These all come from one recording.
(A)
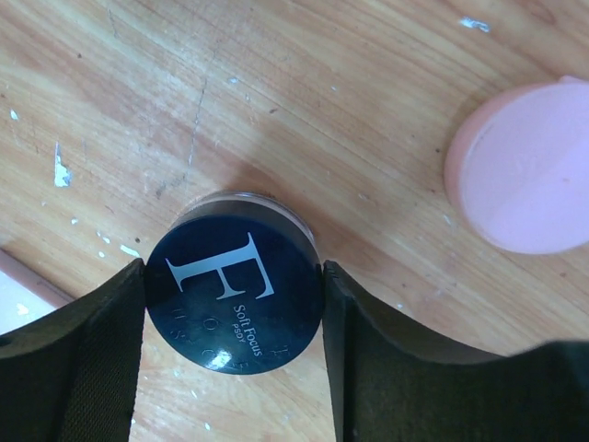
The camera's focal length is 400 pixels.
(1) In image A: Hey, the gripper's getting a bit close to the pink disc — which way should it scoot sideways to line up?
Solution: right
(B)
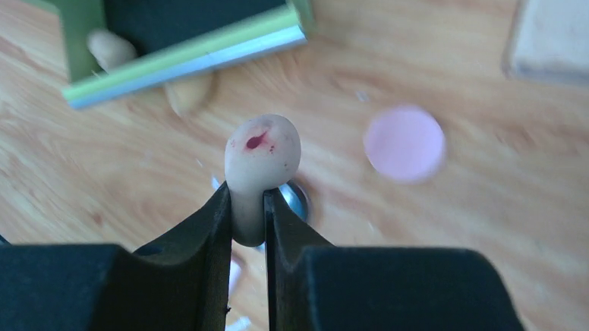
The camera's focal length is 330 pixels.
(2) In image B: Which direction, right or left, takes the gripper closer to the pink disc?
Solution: right
